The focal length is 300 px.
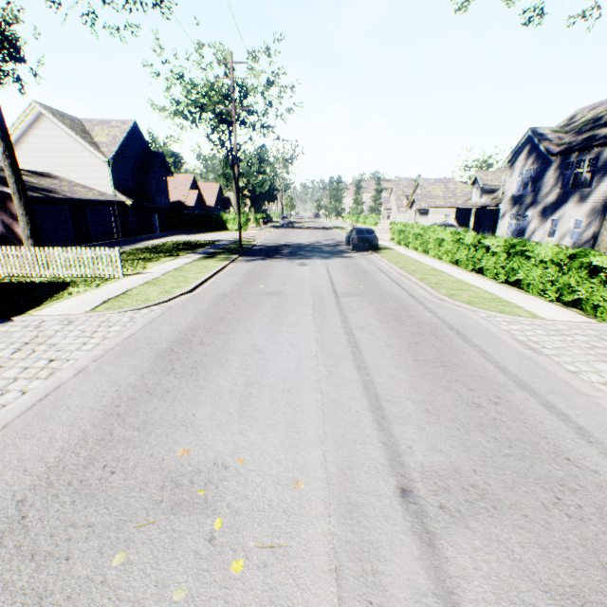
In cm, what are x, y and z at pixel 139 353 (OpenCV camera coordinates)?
(-337, 103, 625)

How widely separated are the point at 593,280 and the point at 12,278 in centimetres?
2051

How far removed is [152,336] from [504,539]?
704 cm

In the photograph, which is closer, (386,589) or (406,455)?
(386,589)

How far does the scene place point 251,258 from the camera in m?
18.7

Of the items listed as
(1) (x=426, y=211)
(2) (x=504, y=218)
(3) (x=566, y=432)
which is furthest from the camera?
(1) (x=426, y=211)

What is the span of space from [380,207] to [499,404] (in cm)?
6844

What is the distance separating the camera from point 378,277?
13812 millimetres

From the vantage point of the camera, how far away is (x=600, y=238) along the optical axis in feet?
40.0

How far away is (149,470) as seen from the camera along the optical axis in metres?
3.49

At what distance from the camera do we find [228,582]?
2453mm

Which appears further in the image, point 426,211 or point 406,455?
point 426,211

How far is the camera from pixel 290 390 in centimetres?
507

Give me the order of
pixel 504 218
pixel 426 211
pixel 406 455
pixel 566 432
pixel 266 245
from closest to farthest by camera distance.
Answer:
pixel 406 455, pixel 566 432, pixel 266 245, pixel 504 218, pixel 426 211

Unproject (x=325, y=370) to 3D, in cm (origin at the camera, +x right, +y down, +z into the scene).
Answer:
(42, 126, 572)

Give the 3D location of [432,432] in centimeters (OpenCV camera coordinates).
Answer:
(175, 176, 413)

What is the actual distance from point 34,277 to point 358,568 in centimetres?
1624

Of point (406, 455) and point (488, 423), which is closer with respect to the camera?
point (406, 455)

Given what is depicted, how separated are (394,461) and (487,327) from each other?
5.76 m

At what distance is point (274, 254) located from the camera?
66.7ft

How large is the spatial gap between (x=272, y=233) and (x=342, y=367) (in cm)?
3306

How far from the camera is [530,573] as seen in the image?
2.54 meters

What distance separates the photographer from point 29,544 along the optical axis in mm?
2705
